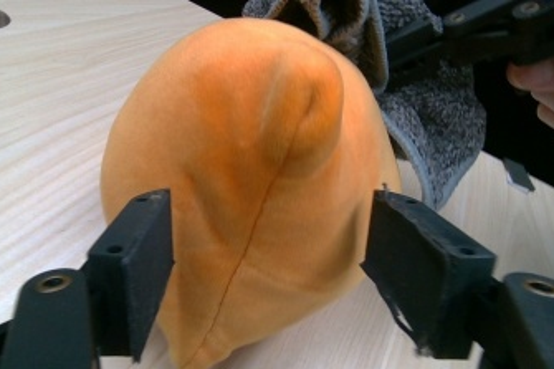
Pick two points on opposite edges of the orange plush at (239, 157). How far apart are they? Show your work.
Physical size ~ 9.5 cm
Endpoints: (185, 38), (311, 311)
Size in the image = sqrt((311 - 185)**2 + (311 - 38)**2) = 301 px
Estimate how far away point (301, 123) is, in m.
0.10
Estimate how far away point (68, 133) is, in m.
0.22
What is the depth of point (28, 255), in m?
0.16
